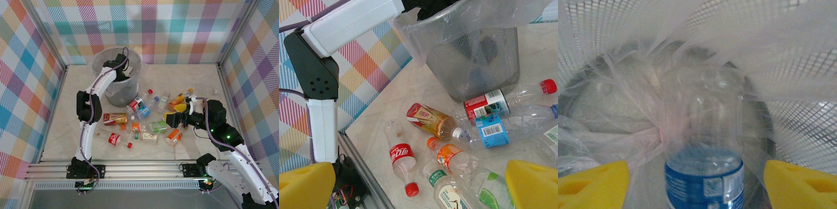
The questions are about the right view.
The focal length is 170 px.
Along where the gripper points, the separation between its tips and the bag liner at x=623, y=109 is 8.4cm.
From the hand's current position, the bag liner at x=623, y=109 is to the left.
